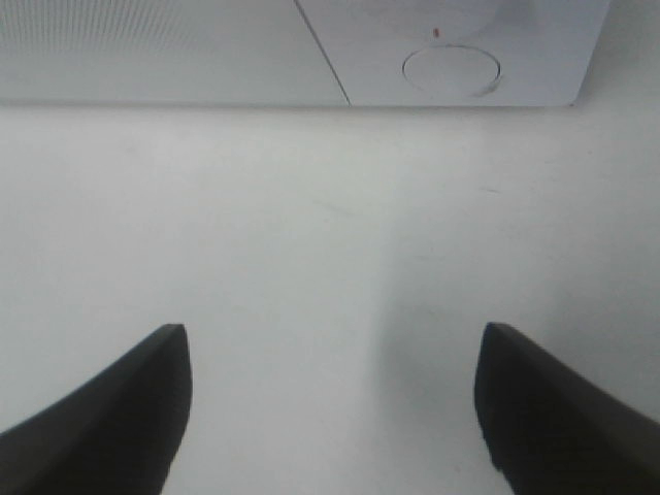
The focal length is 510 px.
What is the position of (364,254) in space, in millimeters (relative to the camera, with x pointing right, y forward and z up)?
(15, 232, -12)

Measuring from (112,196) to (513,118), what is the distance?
0.212m

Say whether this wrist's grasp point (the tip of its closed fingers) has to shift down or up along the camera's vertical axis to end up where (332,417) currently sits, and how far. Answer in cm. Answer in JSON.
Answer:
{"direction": "down", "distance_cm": 4.7}

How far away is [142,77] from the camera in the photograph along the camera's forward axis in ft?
0.697

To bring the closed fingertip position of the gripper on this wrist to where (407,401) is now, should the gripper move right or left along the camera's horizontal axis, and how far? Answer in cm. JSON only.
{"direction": "right", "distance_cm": 3.1}

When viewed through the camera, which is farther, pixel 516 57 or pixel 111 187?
pixel 111 187

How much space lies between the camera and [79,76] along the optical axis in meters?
0.218

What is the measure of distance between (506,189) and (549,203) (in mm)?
18

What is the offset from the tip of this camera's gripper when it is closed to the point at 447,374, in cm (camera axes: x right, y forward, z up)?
(4.6, 8.6, -2.7)

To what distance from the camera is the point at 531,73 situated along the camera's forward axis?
183 mm

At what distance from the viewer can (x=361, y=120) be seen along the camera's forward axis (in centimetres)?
25.3

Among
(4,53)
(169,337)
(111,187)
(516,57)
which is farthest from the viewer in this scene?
(111,187)

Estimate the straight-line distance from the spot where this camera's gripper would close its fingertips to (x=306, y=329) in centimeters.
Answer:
11.1

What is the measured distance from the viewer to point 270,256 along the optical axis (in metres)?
0.246

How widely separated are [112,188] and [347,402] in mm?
176

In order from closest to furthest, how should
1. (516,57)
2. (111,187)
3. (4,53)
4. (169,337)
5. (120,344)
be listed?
(169,337) → (516,57) → (4,53) → (120,344) → (111,187)

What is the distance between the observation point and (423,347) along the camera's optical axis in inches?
8.36

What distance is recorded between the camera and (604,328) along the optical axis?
0.195 metres

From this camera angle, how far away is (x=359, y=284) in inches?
9.00

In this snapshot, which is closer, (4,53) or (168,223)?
(4,53)

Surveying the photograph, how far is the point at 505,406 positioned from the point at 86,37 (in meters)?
0.182

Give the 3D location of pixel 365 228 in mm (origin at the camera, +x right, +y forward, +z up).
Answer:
(16, 235, 0)

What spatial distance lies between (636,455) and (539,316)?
0.139 metres

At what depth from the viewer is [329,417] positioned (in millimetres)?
216

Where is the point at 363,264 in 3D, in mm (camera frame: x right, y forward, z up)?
(15, 231, -16)

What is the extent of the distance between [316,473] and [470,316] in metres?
0.090

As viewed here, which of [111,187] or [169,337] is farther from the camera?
[111,187]
